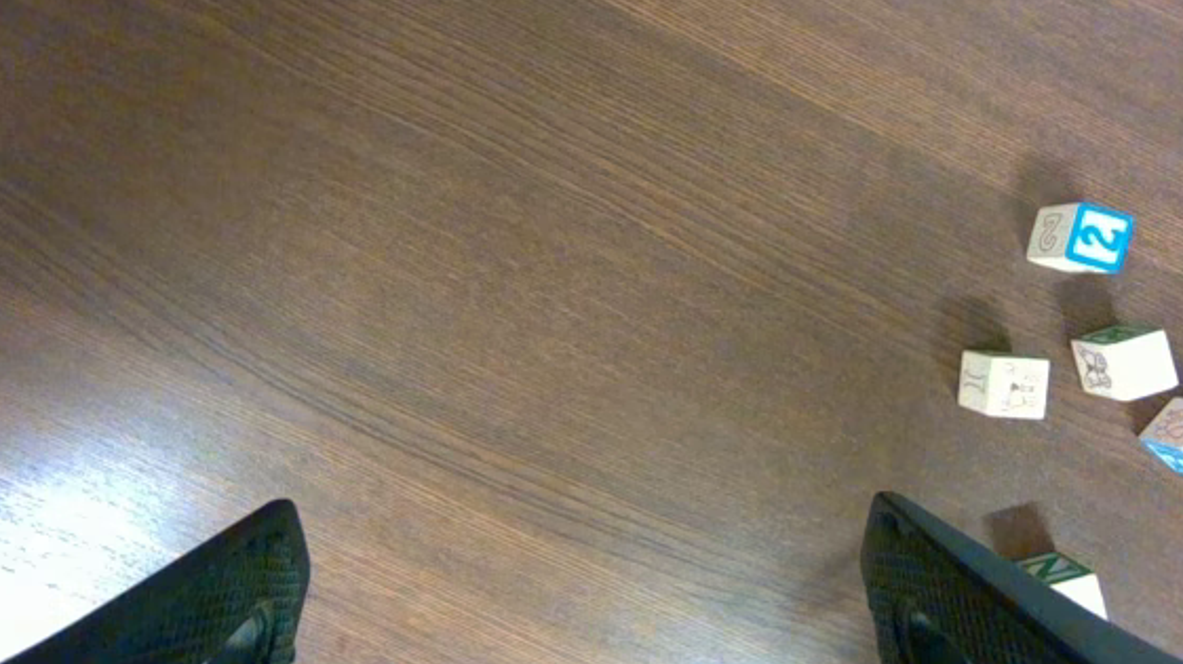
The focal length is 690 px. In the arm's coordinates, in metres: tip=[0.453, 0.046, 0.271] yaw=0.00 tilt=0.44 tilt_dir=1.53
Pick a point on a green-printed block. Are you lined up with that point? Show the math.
Green-printed block: pixel (1116, 334)
Where the gripper would land: (579, 348)
Gap right in the image: about 0.285 m
Gap up in the image: about 0.012 m
Image right, in the arm's axes = (cos(yaw), sin(yaw)) = (cos(0.00), sin(0.00)) = (1.000, 0.000)
Image up, in the arm's axes = (-sin(yaw), cos(yaw)) = (0.000, 1.000)
Move = gap right * image right + gap up * image up = 0.285 * (1.000, 0.000) + 0.012 * (0.000, 1.000) = (0.285, 0.012) m
Target = tip + move = (0.453, 0.046) + (0.285, 0.012) = (0.738, 0.058) m
Distance to move = sqrt(0.285^2 + 0.012^2) = 0.285 m
Lined up (within 0.02 m)? 0.285 >= 0.02, so no
